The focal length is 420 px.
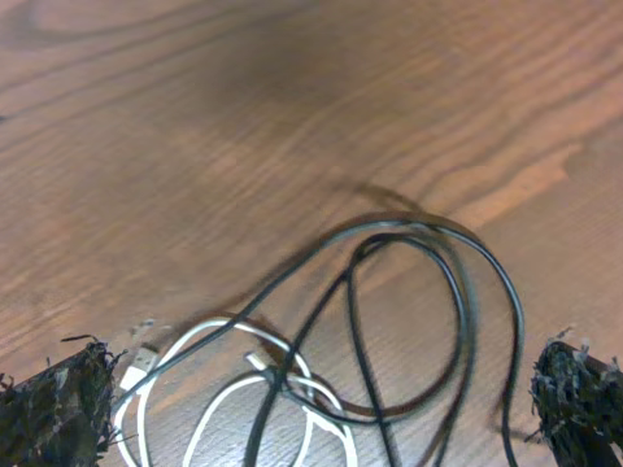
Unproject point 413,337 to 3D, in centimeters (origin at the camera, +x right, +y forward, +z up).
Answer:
(6.7, 27.7, -6.9)

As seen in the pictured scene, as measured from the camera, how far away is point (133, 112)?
0.285 meters

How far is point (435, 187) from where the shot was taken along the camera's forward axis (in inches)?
11.28

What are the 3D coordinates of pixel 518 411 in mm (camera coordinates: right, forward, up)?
(136, 273, -117)

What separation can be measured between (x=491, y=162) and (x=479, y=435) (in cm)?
18.2

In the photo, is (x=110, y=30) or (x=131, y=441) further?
(x=110, y=30)

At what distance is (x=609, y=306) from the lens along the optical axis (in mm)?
281

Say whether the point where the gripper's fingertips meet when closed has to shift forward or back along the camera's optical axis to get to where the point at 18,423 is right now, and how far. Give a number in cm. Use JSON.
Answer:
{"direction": "back", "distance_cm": 2.6}

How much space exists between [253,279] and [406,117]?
0.152m

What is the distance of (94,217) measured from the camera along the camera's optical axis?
278 mm

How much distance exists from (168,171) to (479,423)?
26.4 centimetres

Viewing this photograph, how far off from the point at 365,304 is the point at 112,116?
21.2 centimetres

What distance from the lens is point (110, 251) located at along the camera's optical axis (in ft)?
0.908

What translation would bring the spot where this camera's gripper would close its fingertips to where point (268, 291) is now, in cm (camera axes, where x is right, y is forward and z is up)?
(-2.9, 18.2, -0.3)

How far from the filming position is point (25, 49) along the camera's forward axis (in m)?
0.286

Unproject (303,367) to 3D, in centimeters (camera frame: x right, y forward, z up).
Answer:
(-0.5, 27.2, -8.7)

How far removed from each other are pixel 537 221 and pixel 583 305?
0.064 metres

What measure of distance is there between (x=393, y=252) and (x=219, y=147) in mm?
137

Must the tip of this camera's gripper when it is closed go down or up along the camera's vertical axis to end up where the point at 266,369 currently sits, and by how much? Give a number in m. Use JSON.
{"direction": "down", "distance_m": 0.053}

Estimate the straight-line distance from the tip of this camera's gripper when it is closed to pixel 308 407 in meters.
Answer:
0.192

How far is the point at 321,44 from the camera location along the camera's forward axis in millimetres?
293

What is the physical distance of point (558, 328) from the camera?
27.9 centimetres

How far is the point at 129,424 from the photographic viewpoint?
26.7 centimetres
